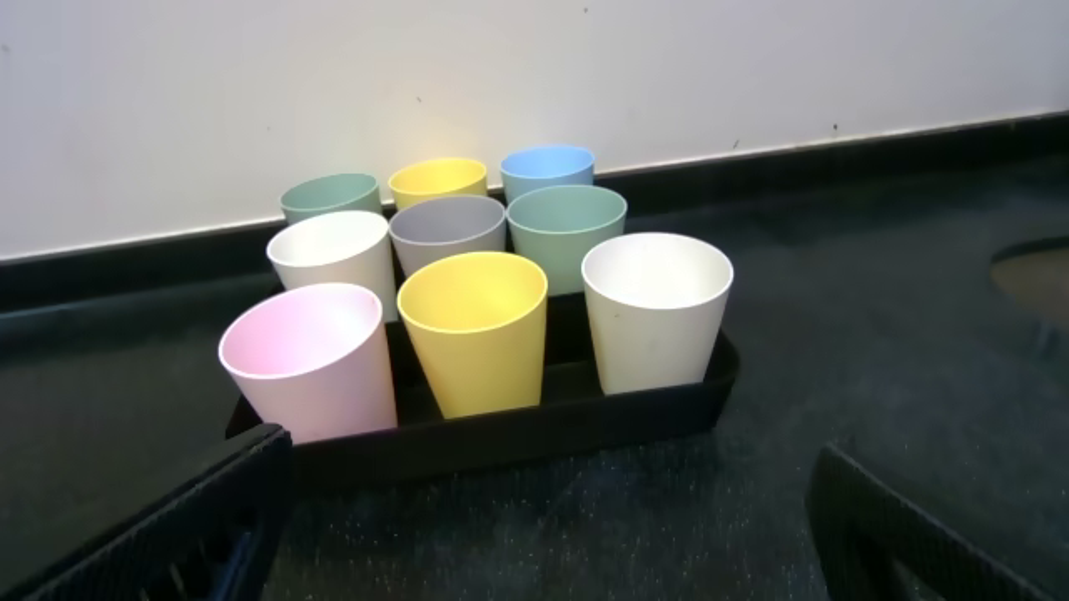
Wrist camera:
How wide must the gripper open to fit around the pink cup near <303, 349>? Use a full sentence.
The width across the pink cup near <303, 349> works out to 68 mm.
